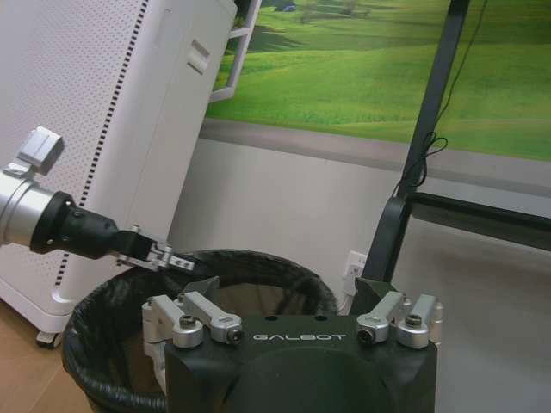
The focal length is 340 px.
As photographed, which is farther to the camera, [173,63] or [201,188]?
[201,188]

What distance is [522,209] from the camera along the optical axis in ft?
2.615

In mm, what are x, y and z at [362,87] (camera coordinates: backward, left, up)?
(-1041, -284, 381)

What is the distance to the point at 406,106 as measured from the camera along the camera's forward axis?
96.8 cm

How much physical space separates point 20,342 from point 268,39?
121.0cm

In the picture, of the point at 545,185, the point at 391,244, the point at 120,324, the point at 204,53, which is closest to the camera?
the point at 120,324

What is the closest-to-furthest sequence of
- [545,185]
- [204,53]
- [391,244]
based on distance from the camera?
[391,244] < [545,185] < [204,53]

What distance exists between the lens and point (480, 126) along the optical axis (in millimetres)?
869

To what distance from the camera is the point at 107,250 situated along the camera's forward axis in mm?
347

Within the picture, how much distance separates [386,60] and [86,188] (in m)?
0.914

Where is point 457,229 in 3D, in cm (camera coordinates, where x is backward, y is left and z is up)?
(-80.5, -44.9, -4.8)

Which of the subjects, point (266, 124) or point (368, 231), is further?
point (266, 124)

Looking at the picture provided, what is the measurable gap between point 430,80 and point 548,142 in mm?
317

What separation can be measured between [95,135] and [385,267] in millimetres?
723

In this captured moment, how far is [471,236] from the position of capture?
0.844 metres

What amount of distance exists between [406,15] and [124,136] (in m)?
0.892

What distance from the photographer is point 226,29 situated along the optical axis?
1.001 m

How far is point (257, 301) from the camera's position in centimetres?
40.0

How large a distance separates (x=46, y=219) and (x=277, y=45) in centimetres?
111.6

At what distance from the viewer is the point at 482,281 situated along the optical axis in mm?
819

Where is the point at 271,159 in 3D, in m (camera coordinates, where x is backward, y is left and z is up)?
(-1.162, -0.001, 0.173)

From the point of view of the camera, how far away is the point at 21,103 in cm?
102.1

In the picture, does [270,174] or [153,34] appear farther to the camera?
[270,174]
